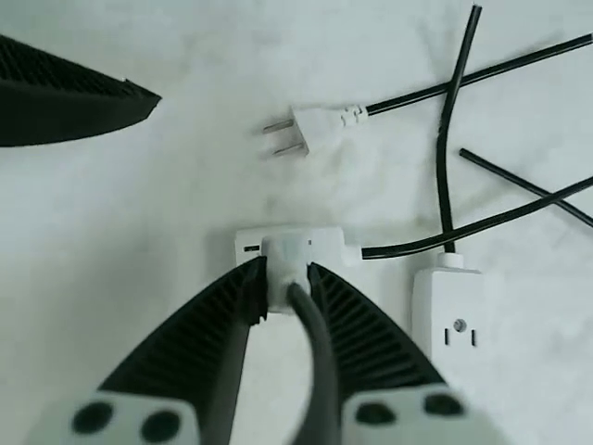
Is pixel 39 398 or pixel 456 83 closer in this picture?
pixel 39 398

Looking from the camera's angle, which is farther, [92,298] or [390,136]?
[390,136]

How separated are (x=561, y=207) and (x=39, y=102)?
239 mm

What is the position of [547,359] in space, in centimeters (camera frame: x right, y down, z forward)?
(12.5, 7.0, 20.7)

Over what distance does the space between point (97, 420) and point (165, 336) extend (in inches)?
1.02

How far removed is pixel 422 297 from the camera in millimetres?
200

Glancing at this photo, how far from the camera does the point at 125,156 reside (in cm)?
20.9

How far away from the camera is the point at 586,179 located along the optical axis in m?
0.221

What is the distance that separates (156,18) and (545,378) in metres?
0.273

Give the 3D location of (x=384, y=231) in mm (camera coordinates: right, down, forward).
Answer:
(47, 8, 213)

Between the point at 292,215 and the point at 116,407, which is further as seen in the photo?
the point at 292,215

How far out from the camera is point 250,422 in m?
0.188

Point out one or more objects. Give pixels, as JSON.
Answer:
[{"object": "white plug", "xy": [281, 283]}, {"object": "outlet", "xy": [325, 246]}]

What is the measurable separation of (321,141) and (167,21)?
0.108 m

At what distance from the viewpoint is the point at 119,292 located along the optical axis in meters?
0.194

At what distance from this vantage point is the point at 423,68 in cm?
23.7

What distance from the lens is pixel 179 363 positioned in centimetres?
9.0

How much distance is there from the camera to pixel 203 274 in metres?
0.200
